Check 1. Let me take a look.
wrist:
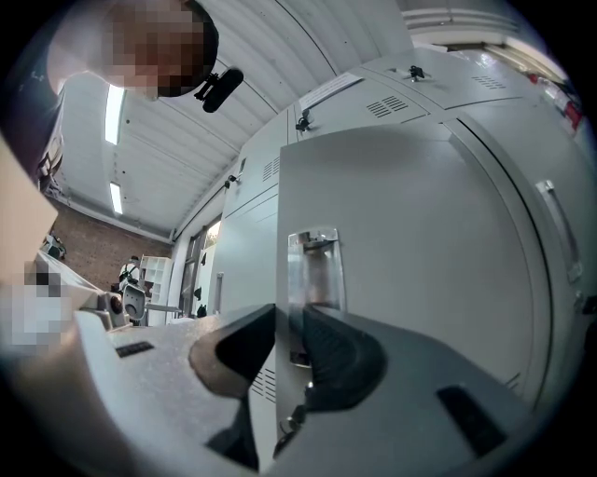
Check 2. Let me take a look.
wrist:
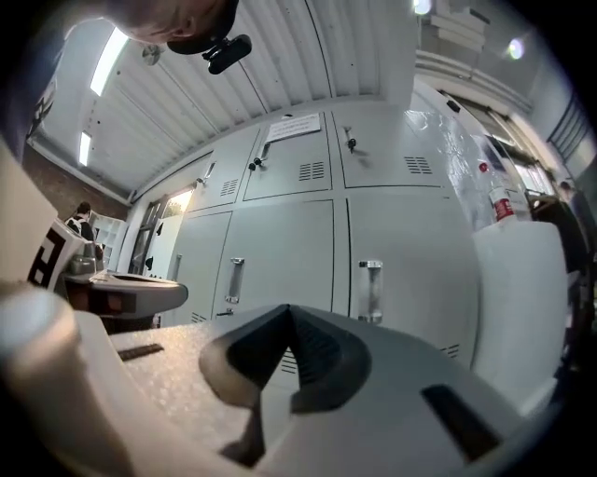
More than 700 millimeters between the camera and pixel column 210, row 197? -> No.
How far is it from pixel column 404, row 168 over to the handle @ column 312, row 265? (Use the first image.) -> The estimated distance from the handle @ column 312, row 265 to pixel column 404, row 168 is 129 millimeters.
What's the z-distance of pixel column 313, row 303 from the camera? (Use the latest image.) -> The picture puts pixel column 313, row 303 at a depth of 248 millimeters.
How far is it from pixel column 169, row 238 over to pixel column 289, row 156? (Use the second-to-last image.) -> The distance separating pixel column 169, row 238 and pixel column 289, row 156 is roughly 4605 millimeters.
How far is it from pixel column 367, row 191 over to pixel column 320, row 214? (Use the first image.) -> From pixel column 367, row 191 to pixel column 320, row 214 it is 48 millimeters.
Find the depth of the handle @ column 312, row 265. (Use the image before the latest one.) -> Judging by eye, the handle @ column 312, row 265 is 110 millimeters from the camera.
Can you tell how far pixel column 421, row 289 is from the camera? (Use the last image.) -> The camera is separated from pixel column 421, row 289 by 194 millimeters.
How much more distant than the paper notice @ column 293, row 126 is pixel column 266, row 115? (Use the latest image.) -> From the viewpoint, pixel column 266, row 115 is farther than the paper notice @ column 293, row 126 by approximately 783 millimeters.
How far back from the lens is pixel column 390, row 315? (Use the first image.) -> Judging by eye, pixel column 390, row 315 is 84 millimeters from the camera.
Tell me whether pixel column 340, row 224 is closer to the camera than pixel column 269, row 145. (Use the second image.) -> Yes.
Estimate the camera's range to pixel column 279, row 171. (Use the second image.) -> The distance from the camera to pixel column 279, row 171 comes out to 395 millimeters.
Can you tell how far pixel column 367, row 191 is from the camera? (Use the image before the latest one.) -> Relative to the camera, pixel column 367, row 191 sits at a depth of 114 millimeters.
